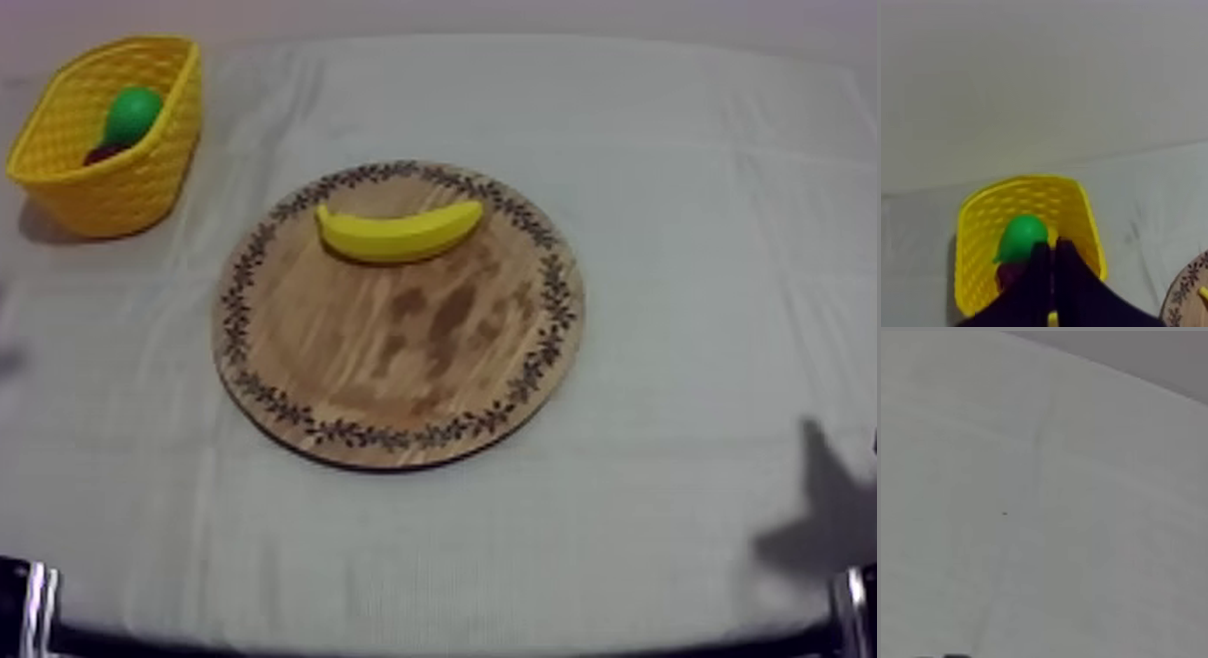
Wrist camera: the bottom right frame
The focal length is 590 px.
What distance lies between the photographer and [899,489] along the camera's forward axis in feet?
1.276

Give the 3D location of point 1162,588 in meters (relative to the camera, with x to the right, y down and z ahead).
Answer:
(0.082, 0.063, 0.397)

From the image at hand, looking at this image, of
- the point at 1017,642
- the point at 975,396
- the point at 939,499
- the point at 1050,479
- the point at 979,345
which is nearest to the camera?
the point at 1017,642

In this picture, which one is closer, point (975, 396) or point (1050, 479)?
point (1050, 479)

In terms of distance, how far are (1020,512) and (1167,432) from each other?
0.728 ft

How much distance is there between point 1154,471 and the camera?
504 mm

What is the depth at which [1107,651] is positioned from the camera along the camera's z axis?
1.120 ft

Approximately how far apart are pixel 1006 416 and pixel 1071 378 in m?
0.118

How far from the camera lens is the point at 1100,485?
46.2 centimetres

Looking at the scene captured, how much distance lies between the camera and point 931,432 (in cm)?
44.8

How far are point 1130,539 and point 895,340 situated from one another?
0.978 ft

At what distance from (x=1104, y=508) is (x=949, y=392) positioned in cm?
17.0

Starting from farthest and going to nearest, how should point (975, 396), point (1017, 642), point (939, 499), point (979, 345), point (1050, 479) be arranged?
point (979, 345), point (975, 396), point (1050, 479), point (939, 499), point (1017, 642)

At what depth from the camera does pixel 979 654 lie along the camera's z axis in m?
0.310

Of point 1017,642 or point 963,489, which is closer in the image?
point 1017,642

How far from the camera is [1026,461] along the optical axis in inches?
17.89

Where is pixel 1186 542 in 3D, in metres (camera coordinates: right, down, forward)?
(0.110, 0.036, 0.444)

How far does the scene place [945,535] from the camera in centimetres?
37.0

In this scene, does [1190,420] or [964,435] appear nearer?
[964,435]

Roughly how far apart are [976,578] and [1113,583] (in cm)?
9.5

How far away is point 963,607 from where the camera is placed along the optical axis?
1.084 ft

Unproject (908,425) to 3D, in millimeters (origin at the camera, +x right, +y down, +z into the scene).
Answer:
(-105, -55, 447)

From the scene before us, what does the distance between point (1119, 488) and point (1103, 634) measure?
151mm
